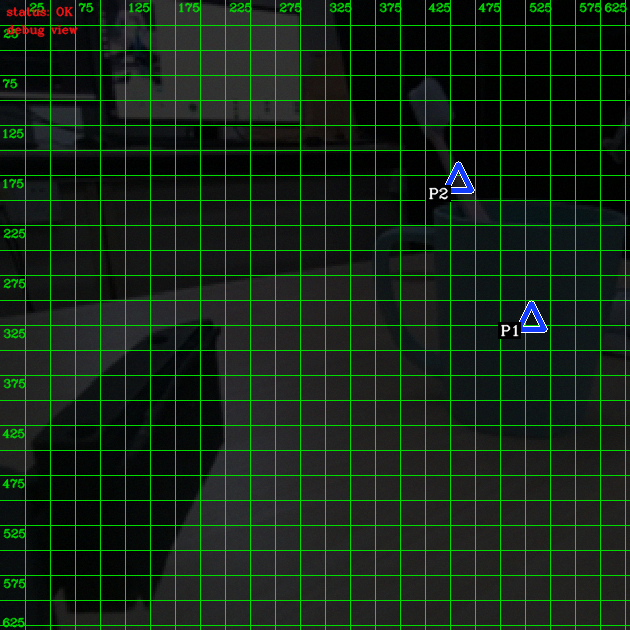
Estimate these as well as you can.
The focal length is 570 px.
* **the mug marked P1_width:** 0.11 metres
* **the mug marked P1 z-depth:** 0.24 metres
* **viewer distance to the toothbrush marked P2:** 0.29 metres
